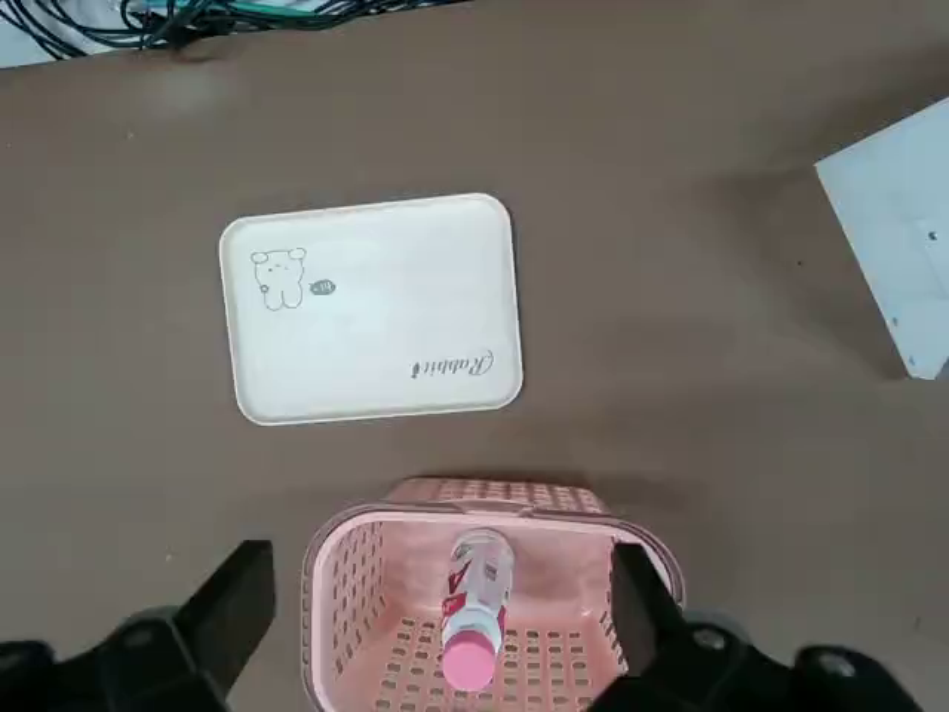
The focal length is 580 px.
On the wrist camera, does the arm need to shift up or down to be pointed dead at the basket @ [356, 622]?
Down.
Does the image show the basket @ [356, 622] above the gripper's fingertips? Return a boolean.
False.
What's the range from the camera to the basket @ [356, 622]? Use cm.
Around 54.2 cm.
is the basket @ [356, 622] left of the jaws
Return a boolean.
True
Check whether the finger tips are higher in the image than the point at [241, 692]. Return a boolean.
True.
